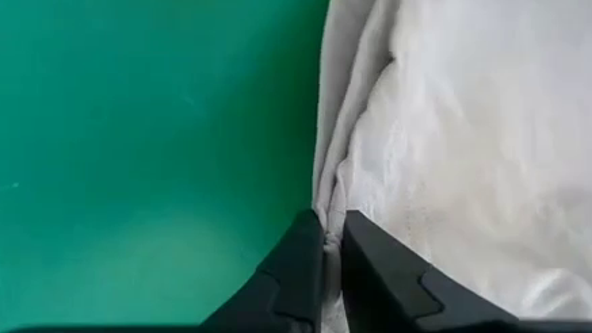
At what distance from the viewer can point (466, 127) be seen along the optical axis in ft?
0.630

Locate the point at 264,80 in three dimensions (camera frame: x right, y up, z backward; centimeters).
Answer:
(-1.3, 3.4, -17.5)

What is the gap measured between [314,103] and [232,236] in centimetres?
6.5

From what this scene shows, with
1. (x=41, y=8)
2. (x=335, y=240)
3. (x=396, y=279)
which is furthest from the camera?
(x=41, y=8)

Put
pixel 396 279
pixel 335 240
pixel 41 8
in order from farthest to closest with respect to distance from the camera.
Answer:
1. pixel 41 8
2. pixel 335 240
3. pixel 396 279

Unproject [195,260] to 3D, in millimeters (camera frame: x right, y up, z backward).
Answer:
(-40, -38, -175)

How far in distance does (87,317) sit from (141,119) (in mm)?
77

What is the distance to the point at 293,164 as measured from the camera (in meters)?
0.185

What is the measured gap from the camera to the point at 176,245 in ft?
0.562

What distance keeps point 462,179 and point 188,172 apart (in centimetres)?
11.7

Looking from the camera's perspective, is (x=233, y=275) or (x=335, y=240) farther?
(x=233, y=275)

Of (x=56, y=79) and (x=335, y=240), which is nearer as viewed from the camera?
(x=335, y=240)

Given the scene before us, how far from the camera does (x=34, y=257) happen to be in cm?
15.3

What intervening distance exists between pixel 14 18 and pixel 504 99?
19.5 centimetres

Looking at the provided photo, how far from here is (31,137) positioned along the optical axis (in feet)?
0.483

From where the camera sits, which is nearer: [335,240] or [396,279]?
[396,279]

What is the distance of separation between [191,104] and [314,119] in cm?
5.2

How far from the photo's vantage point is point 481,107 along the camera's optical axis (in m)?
0.194

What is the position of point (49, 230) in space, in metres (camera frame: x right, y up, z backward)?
(-0.088, -0.023, -0.153)

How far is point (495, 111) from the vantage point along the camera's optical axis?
7.74 inches

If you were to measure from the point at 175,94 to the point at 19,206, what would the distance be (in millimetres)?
67

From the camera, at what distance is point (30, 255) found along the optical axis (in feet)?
0.498

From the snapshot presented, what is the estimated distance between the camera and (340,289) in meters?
0.098
